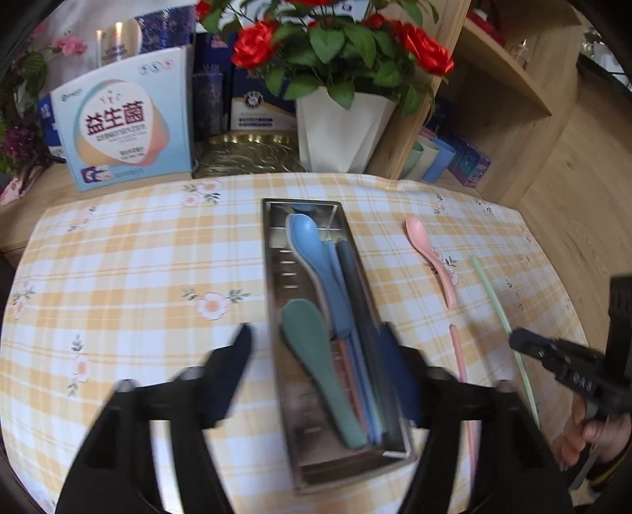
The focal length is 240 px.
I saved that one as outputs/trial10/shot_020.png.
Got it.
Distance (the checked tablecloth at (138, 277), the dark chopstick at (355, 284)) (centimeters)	24
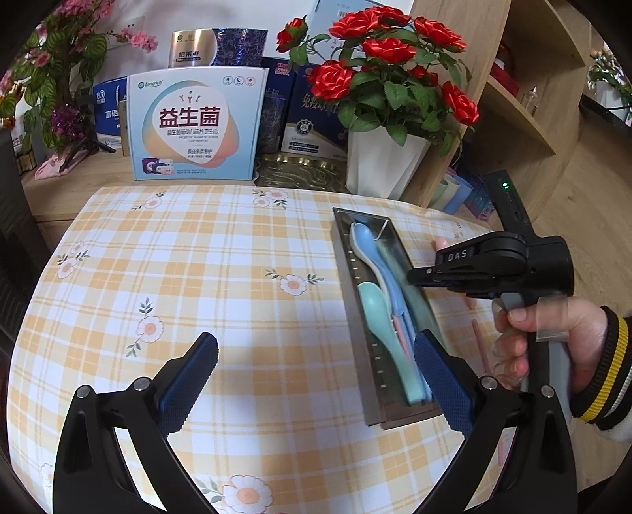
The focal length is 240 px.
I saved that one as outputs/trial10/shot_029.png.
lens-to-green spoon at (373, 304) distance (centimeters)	26
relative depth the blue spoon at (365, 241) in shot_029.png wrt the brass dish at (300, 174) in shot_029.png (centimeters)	-20
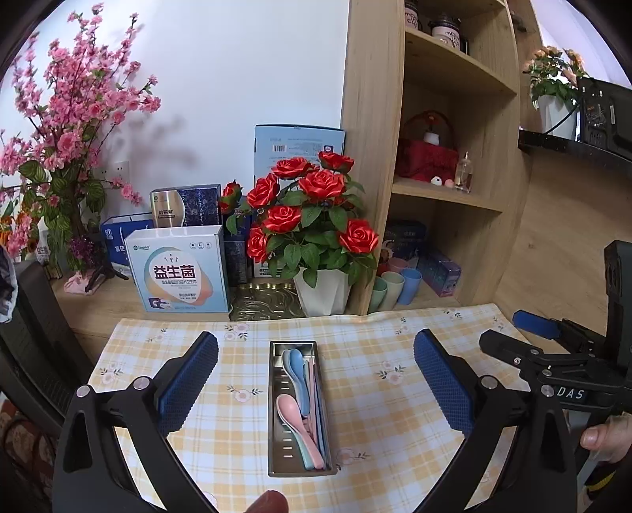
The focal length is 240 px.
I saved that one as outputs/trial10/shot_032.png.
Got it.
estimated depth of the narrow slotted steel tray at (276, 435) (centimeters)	33
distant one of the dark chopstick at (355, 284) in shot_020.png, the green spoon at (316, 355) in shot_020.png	dark chopstick
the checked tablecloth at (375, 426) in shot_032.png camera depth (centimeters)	35
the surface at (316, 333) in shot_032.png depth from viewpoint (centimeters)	56
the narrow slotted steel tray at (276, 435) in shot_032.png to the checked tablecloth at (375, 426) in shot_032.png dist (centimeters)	17
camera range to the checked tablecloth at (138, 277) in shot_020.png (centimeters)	22
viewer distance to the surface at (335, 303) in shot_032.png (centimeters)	60
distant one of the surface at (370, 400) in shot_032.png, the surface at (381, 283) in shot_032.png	surface at (381, 283) in shot_032.png
